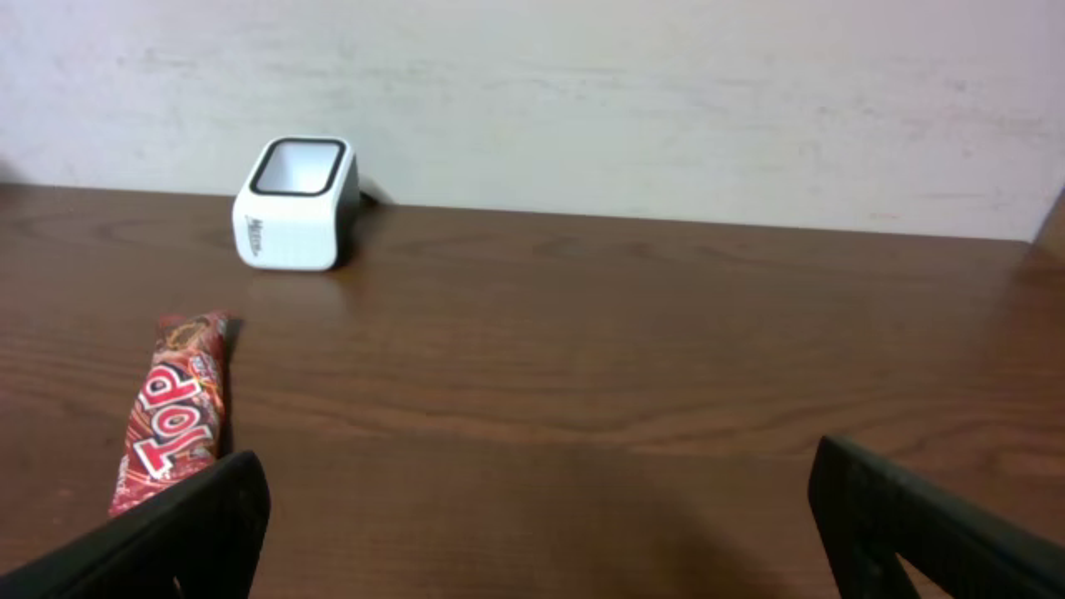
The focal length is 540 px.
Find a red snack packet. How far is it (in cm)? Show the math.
Location: (178, 410)
Edge pixels: (133, 406), (219, 426)
Apparent size = √((219 - 133)² + (426 - 406)²) = 88 px
Physical size ≈ 5.0 cm
Distance = focal length × physical size / apparent size = 540 × 5.0 / 88 = 30.7 cm
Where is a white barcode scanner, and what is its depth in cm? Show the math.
Location: (302, 182)
Edge pixels: (235, 200), (339, 204)
Apparent size = √((339 - 235)² + (204 - 200)²) = 104 px
Physical size ≈ 8.7 cm
Distance = focal length × physical size / apparent size = 540 × 8.7 / 104 = 45.2 cm
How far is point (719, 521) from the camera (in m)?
0.277
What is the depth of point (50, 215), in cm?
55.3
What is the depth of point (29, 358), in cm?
36.1
